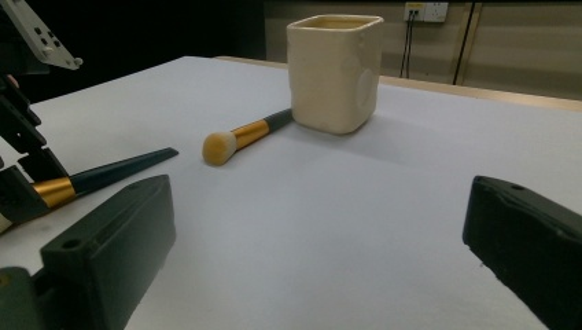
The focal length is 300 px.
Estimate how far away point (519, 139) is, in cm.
29.4
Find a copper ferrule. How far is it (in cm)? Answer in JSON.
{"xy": [55, 190], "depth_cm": 24.4}
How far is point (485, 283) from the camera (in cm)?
16.9
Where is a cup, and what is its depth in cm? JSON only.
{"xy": [334, 41], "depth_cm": 26.7}
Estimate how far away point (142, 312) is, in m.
0.169
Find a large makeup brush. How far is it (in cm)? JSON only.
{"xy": [223, 142], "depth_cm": 28.6}
